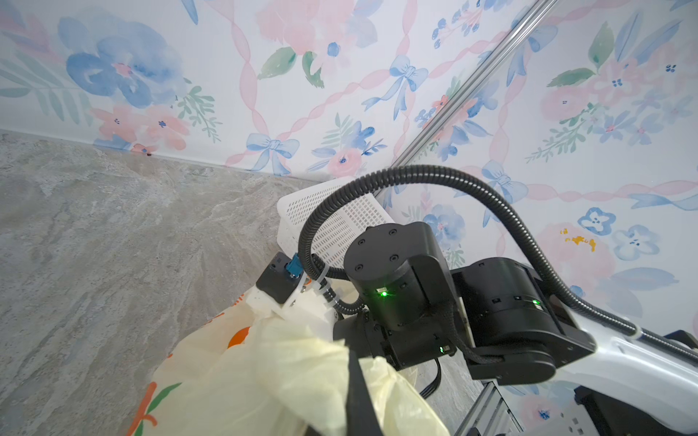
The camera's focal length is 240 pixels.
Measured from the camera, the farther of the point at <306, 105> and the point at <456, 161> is the point at <456, 161>.
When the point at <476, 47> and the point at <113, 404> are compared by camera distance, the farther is the point at <476, 47>.
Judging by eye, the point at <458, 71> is 29.0 inches from the camera.
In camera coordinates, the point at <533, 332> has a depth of 6.4 inches.
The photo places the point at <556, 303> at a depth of 7.9 inches.
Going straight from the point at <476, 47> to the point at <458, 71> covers 2.6 inches.
